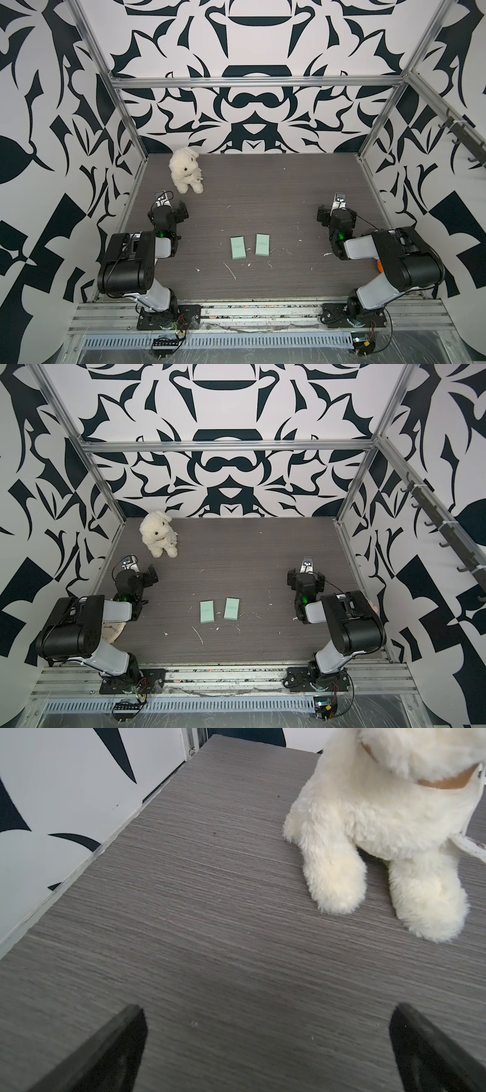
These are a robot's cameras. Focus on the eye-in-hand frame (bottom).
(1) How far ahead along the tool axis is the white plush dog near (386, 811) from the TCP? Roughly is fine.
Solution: 0.10m
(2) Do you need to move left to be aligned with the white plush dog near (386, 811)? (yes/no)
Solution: No
